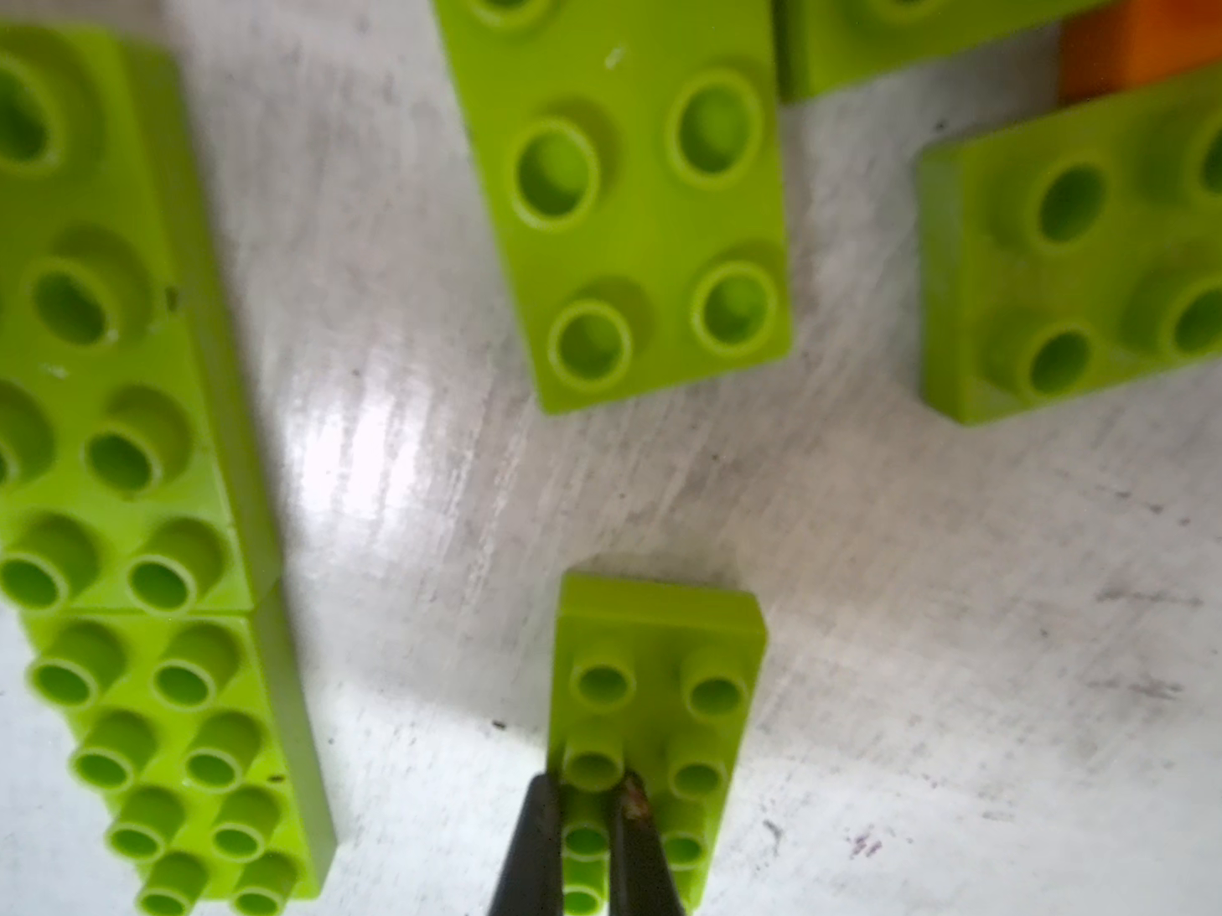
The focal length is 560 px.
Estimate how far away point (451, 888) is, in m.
0.123
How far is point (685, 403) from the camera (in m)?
0.084
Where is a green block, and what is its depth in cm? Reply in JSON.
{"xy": [660, 647], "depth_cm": 8.4}
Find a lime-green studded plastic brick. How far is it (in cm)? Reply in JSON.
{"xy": [615, 95], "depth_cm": 5.8}
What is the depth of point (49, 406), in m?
0.066
